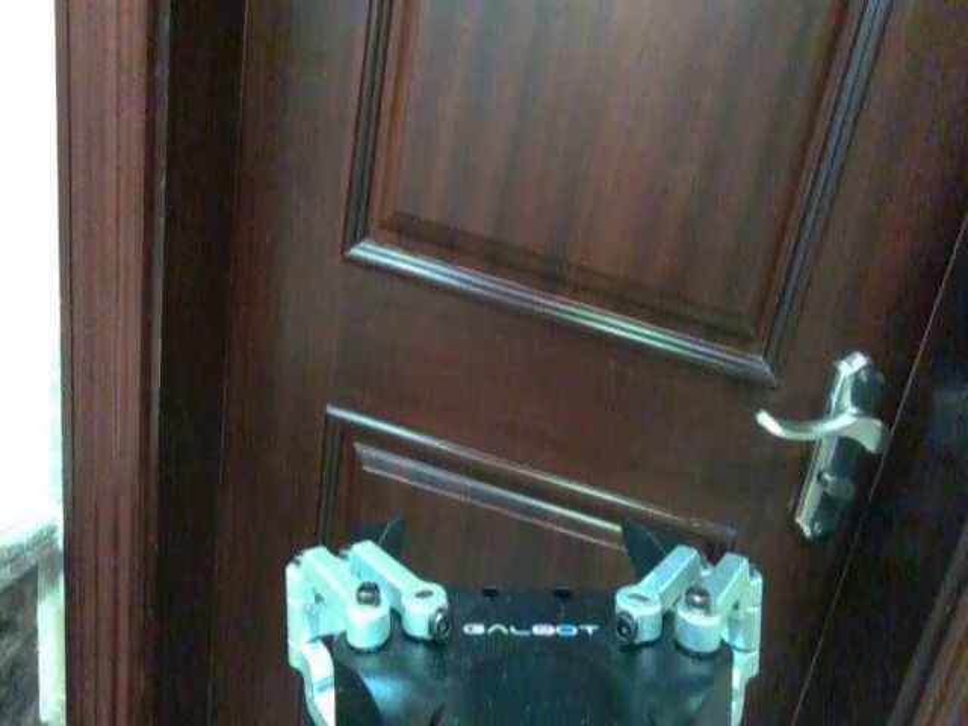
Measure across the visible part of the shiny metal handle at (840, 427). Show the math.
Actual size ≈ 11.4 cm
Edges: (757, 414), (888, 436)
Apparent size = √((888 − 757)² + (436 − 414)²) = 133 px
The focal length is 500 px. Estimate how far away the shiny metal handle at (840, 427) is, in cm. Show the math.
Depth = focal length × actual size / apparent size = 500 × 11.4 / 133 = 42.9 cm
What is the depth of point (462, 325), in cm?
49.4
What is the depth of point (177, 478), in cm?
46.7
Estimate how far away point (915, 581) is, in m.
0.42
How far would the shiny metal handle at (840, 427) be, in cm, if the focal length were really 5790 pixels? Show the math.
Depth = focal length × actual size / apparent size = 5790 × 11.4 / 133 = 496.3 cm
